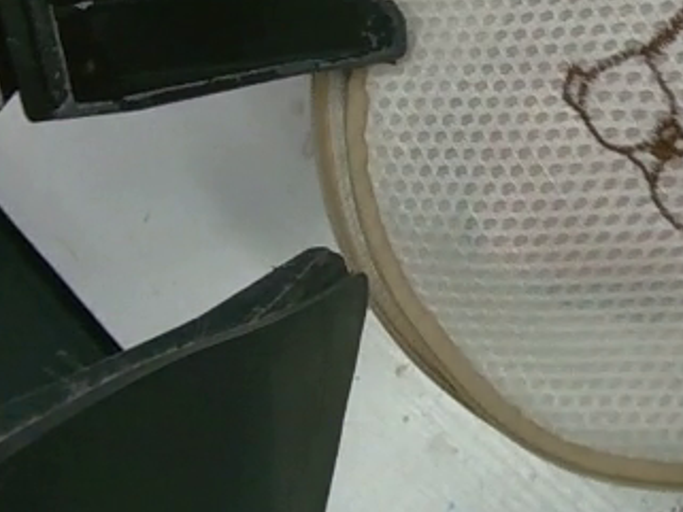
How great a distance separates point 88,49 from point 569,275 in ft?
0.38

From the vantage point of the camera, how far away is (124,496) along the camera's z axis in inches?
3.08

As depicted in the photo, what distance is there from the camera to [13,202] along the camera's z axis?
0.42m

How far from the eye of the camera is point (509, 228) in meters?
0.21

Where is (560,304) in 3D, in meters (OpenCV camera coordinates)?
(0.050, 0.012, 0.209)

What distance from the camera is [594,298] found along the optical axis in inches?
8.06

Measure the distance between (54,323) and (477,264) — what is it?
237 millimetres

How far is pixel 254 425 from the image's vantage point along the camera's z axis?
4.20 inches

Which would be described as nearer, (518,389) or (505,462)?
(518,389)

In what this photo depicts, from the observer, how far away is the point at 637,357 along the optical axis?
20.1 cm

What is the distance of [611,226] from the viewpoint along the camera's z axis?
0.20 meters

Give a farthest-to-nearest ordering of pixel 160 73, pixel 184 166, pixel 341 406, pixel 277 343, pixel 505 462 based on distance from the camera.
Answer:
pixel 184 166, pixel 505 462, pixel 160 73, pixel 341 406, pixel 277 343

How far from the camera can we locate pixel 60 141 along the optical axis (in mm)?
415

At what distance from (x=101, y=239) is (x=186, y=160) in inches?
1.86

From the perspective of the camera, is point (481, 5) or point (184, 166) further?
point (184, 166)

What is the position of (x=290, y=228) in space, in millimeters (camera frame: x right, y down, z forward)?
(-17, -11, 368)

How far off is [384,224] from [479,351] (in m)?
0.04

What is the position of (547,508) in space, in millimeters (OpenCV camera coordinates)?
(71, 87, 320)

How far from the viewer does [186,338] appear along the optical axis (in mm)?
110

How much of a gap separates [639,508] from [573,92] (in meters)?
0.17

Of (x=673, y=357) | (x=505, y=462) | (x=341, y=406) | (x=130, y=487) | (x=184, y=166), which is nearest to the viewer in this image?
(x=130, y=487)

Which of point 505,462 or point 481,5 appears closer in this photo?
point 481,5

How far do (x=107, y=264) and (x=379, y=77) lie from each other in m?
0.21
